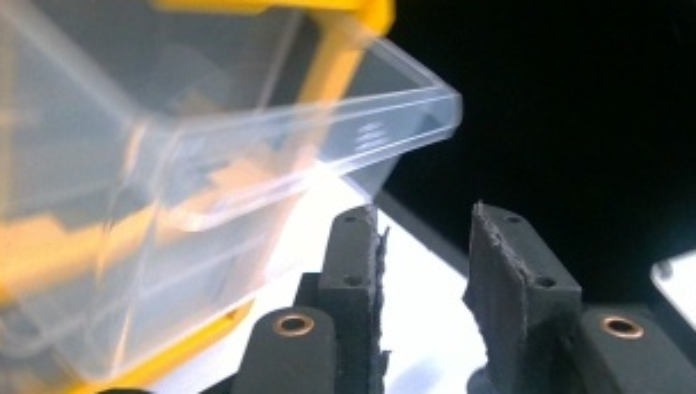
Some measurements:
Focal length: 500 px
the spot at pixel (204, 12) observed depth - 16.4 centimeters
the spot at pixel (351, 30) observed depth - 19.2 centimeters
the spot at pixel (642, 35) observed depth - 91.3 centimeters
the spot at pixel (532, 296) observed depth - 7.3 centimeters
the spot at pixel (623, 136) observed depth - 89.9 centimeters
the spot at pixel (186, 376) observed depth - 27.1 centimeters
